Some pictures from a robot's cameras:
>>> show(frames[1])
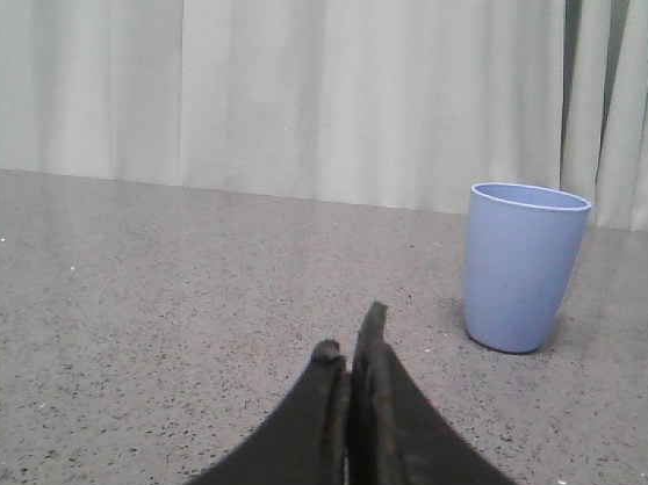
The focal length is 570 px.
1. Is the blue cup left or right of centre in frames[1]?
right
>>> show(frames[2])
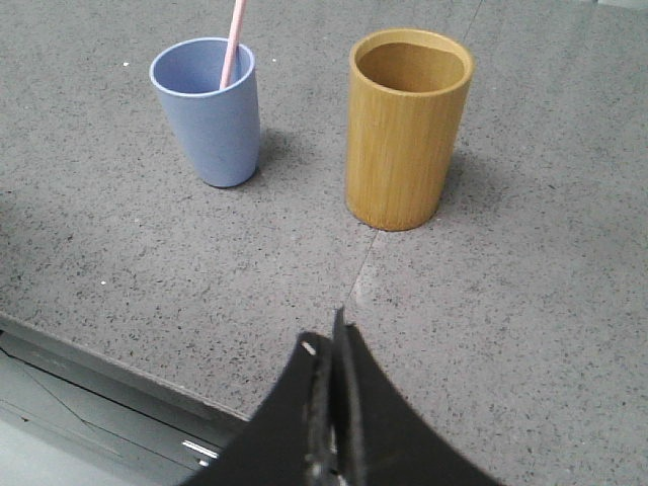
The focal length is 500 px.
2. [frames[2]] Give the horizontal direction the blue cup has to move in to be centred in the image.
right
